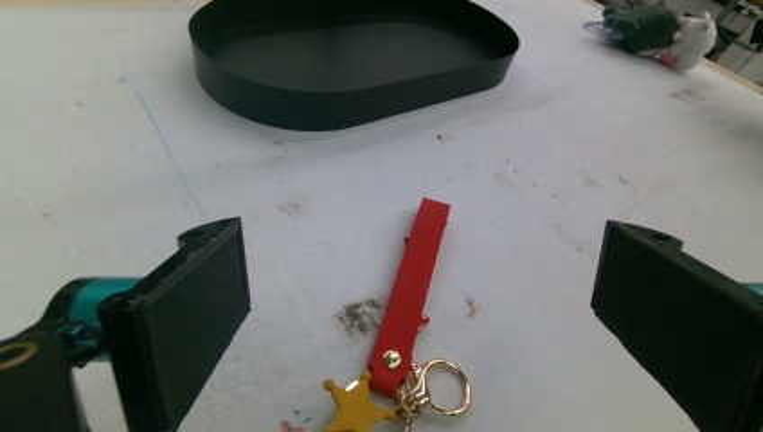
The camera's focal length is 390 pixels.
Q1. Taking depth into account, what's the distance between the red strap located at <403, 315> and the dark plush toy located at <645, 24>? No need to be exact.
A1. 50 cm

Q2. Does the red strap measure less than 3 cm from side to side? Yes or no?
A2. Yes

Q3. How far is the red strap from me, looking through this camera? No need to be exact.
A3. 18 cm

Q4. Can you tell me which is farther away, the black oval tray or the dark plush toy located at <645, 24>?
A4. The dark plush toy

